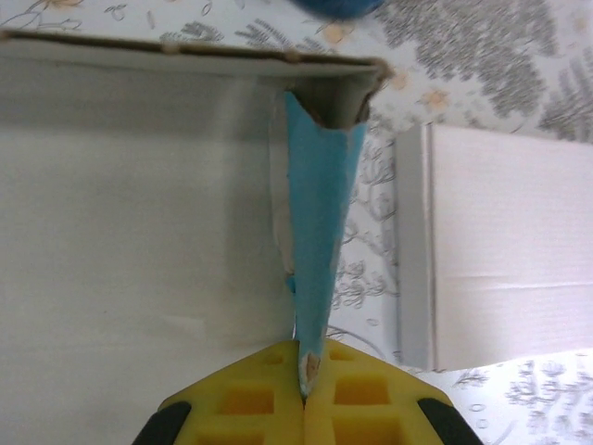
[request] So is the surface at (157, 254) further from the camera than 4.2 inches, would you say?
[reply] yes
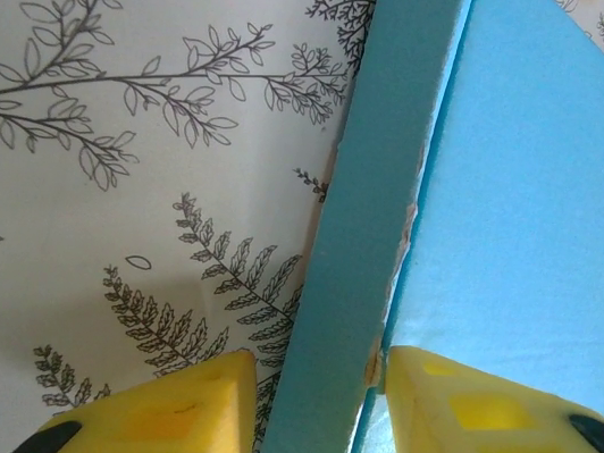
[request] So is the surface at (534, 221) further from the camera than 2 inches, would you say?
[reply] yes
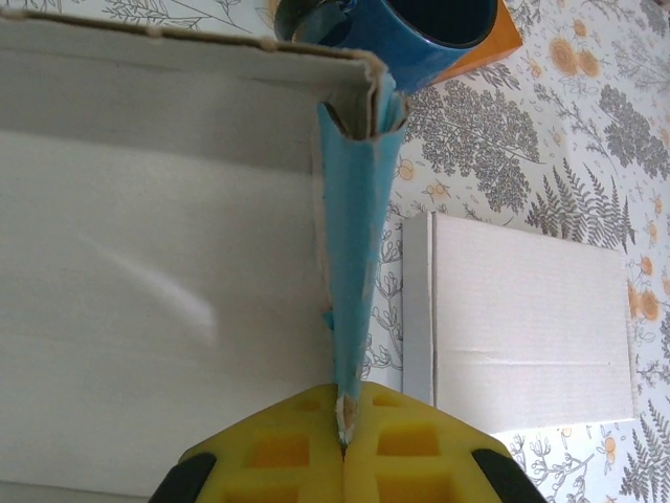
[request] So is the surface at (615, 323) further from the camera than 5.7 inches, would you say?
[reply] yes
